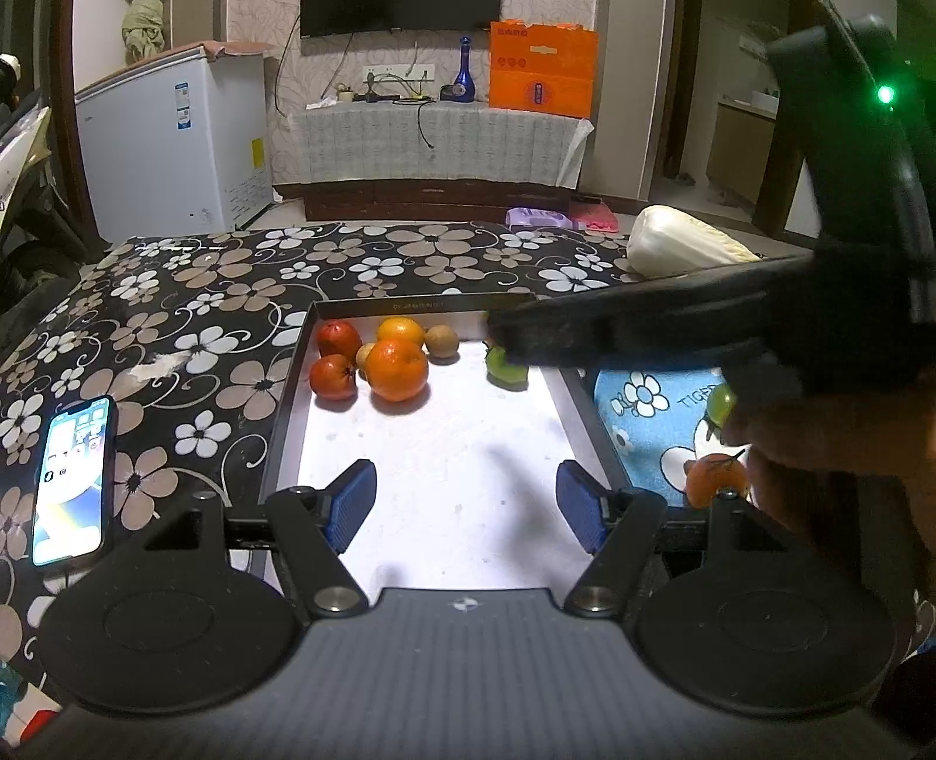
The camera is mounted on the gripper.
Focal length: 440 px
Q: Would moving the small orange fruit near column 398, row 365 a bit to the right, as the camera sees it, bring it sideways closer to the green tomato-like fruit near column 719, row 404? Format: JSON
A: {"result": "yes"}
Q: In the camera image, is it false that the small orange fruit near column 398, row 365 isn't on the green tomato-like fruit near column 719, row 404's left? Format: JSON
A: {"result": "yes"}
